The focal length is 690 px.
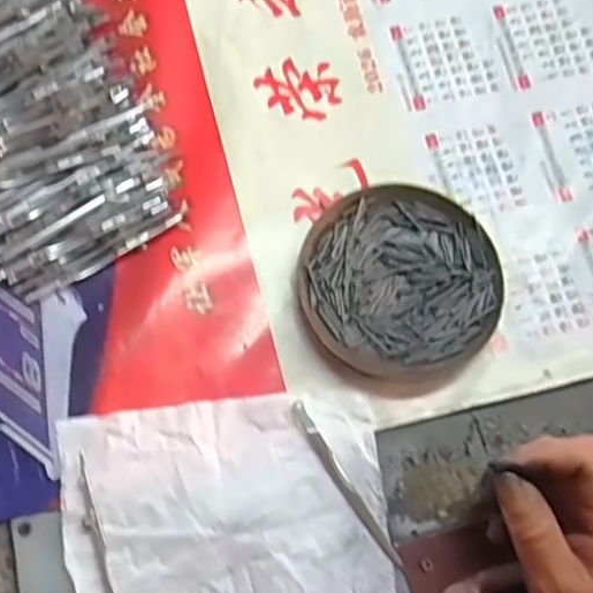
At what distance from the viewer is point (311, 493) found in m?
0.368

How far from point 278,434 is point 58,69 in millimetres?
253

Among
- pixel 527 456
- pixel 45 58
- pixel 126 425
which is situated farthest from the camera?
pixel 45 58

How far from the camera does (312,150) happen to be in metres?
0.453

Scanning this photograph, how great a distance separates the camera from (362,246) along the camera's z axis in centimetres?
42.2

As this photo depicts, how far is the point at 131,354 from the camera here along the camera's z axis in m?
0.392

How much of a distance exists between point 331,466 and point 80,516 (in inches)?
5.48

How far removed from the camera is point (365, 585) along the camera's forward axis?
1.173 feet

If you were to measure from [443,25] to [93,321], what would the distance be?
12.04 inches

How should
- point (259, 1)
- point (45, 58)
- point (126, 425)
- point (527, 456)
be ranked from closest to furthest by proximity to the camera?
1. point (527, 456)
2. point (126, 425)
3. point (45, 58)
4. point (259, 1)

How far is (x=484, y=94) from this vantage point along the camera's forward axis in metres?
0.478

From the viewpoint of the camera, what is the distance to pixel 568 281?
0.435 m

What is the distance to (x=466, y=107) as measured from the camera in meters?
0.474

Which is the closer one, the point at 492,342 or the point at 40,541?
the point at 40,541

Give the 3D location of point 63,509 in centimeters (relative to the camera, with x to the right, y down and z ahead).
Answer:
(-12.6, 11.6, 35.5)

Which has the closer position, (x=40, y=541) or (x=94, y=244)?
(x=40, y=541)

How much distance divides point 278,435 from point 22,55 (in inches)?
10.72

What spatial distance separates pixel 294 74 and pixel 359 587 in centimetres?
32.1

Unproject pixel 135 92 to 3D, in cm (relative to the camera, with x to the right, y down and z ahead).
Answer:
(-10.3, -12.8, 44.5)

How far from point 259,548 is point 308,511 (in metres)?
0.033

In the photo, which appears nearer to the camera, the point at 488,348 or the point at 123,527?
the point at 123,527

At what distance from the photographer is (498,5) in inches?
19.79

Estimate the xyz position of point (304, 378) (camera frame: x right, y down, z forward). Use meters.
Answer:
(0.004, 0.048, 0.401)
